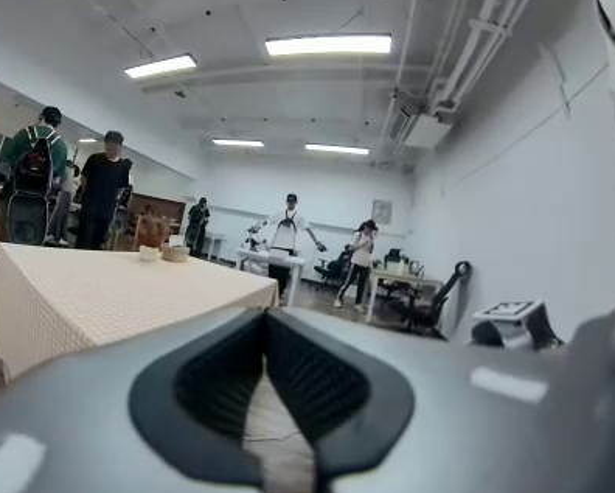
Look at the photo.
Please tell me the depth of the spot at (316, 146) as seen from the camera. Answer in metres. Answer: About 4.29 m
Find the distance between the spot at (438, 313) and the camera. Answer in metres. Answer: About 2.76 m
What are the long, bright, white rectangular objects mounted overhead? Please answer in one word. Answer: Lights
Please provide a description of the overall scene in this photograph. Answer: The photograph shows a white-walled room with bright ceiling lights, seen from just behind a pair of dark gripper jaws. Several people are standing around the room, some of them near pieces of furniture. A pale patterned cloth covers a surface on the left, and a dark chair stands toward the right.
Which of these two is further from the camera: the spot at (407, 305), the table located at (103, 291)? Answer: The spot at (407, 305)
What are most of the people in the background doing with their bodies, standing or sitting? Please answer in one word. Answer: Standing
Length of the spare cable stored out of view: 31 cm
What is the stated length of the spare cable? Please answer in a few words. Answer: 31 cm
What depth does the camera see the spot at (211, 62) at, in metres? Answer: About 2.82 m
